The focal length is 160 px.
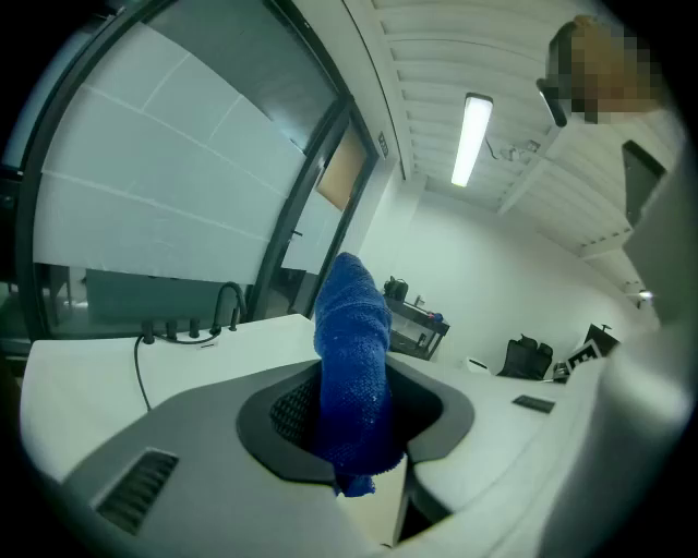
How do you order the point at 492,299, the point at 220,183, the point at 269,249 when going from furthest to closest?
the point at 492,299 > the point at 269,249 > the point at 220,183

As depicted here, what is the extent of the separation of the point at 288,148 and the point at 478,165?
200.8 centimetres

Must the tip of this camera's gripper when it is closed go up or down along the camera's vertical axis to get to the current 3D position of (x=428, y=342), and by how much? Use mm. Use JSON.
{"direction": "down", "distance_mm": 798}

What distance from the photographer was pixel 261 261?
3.948ft

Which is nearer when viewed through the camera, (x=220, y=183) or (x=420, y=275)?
(x=220, y=183)

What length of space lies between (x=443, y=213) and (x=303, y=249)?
198.1cm

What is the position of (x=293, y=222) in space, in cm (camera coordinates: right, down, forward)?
(-45.0, -45.6, 126.1)

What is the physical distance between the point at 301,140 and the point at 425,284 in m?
2.15

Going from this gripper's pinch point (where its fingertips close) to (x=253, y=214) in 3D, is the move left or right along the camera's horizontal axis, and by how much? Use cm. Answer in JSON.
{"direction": "left", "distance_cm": 66.2}

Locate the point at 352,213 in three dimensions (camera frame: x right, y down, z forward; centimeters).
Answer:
(4.0, -78.5, 188.0)

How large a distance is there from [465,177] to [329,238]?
1.61 metres

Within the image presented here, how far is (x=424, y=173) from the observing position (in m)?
2.08

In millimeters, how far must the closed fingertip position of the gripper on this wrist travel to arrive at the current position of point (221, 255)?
1180

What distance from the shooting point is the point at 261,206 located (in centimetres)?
101.4

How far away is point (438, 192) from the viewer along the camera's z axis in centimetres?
208.0

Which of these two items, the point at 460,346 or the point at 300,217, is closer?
the point at 300,217

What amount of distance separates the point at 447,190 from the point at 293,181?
2.15 m

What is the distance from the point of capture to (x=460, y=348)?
1919mm

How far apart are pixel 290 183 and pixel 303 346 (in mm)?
1217

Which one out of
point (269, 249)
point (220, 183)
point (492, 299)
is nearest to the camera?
point (220, 183)

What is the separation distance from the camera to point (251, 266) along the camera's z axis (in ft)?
3.75

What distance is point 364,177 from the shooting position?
180.7 cm

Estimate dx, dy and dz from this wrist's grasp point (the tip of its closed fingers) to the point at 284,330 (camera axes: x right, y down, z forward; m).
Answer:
(-0.417, 0.273, 0.857)

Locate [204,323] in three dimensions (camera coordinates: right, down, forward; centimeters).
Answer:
(-104.3, 32.0, 94.0)

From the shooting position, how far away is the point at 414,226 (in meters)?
2.21

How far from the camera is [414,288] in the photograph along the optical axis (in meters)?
2.20

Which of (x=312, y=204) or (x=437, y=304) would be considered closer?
(x=312, y=204)
